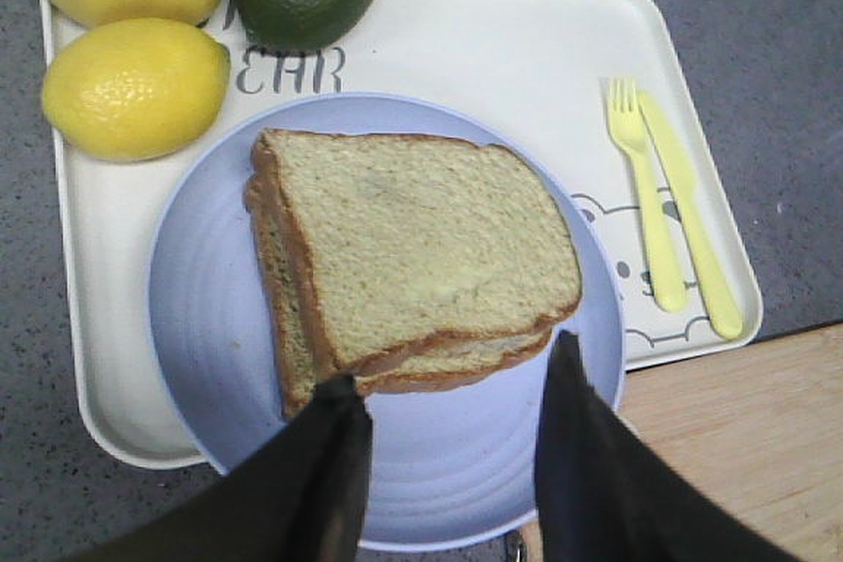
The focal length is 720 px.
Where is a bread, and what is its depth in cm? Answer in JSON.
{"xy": [417, 255], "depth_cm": 29.9}
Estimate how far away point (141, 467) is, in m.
0.298
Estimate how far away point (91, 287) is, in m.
0.312
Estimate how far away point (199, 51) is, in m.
0.314
